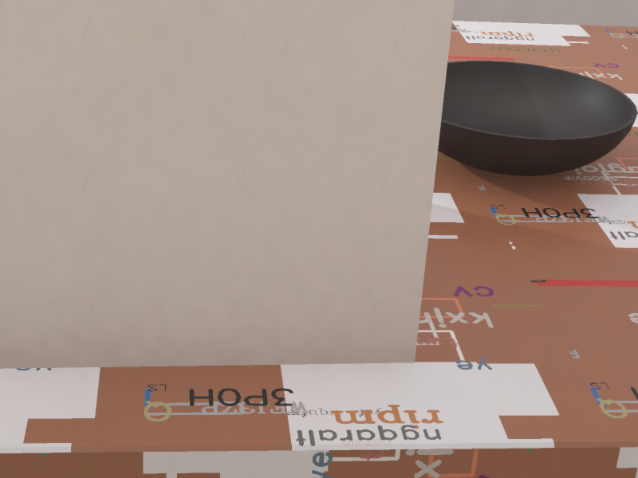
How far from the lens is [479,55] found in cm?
123.1

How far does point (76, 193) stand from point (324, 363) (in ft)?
0.55

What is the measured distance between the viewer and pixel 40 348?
2.139 ft

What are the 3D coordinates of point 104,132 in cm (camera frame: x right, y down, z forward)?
(-10.5, -5.2, 60.5)

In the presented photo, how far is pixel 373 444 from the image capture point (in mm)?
612

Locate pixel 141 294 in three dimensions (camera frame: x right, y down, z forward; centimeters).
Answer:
(-9.3, 2.9, 64.6)

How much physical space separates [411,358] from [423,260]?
61 mm

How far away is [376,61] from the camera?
606 millimetres

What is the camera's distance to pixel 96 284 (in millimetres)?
640

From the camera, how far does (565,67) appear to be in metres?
1.21

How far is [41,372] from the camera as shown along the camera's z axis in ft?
2.14

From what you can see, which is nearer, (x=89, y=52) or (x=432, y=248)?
(x=89, y=52)

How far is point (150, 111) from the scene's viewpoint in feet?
1.98

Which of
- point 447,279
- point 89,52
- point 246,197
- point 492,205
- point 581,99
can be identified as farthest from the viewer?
point 581,99

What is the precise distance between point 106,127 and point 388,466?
21.9cm

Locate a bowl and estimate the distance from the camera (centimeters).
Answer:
(529, 114), 103.4 centimeters

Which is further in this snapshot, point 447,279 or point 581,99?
point 581,99

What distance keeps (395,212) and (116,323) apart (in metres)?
0.16
